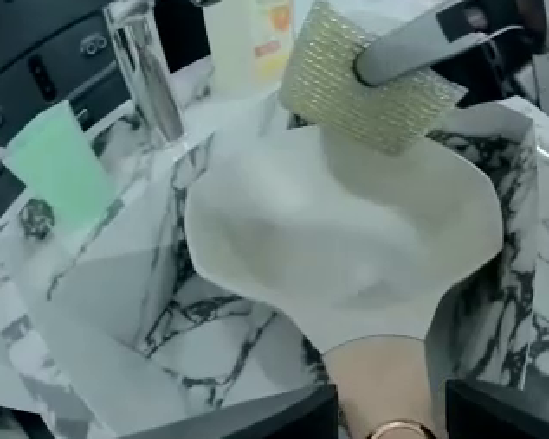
Q1. What's the camera's distance to the spot at pixel x=536, y=69 (mm)?
A1. 104

Q2. What's the camera's distance to the spot at pixel x=309, y=171 (mm)?
A2. 372

Q3. What's the camera's distance to the spot at pixel x=466, y=192 (mm)?
A3. 243

Q4. What's the camera's distance to the spot at pixel x=229, y=120 (mm)?
A4. 323

Q5. What's the camera's distance to the spot at pixel x=326, y=415 (mm)?
A5. 74

Q6. What's the camera's distance to the spot at pixel x=355, y=272 (mm)?
A6. 285

Q7. Is the spot at pixel x=406, y=111 less than 310 millimeters away from where the picture was taken? (yes/no)
A7. Yes

Q8. Roughly how far is the spot at pixel x=355, y=272 from the spot at pixel x=326, y=415 in the actual scene (mm)?
A8. 225

